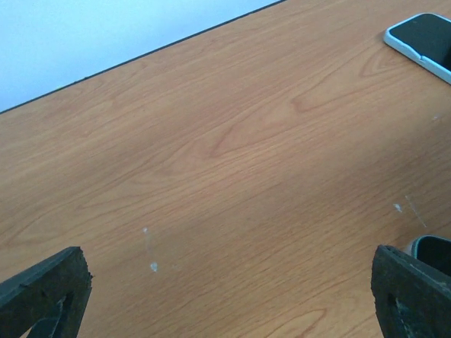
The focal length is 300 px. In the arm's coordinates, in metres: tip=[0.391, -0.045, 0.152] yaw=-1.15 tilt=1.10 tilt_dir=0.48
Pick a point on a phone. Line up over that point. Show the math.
Phone: at (436, 41)
Where the gripper would land: (253, 330)
Error right in the image: about 0.228 m
Error up in the image: about 0.285 m
Image right, in the arm's axes = (cos(yaw), sin(yaw)) = (cos(-1.15), sin(-1.15)) = (0.408, -0.913)
Image up, in the arm's axes = (-sin(yaw), cos(yaw)) = (0.913, 0.408)
Move = error right * image right + error up * image up = 0.228 * (0.408, -0.913) + 0.285 * (0.913, 0.408) = (0.353, -0.092) m
New position = tip + move = (0.391, -0.045) + (0.353, -0.092) = (0.744, -0.137) m
Length of the move = sqrt(0.353^2 + (-0.092)^2) = 0.365 m
Already lined up (within 0.02 m)? 0.365 >= 0.02, so no
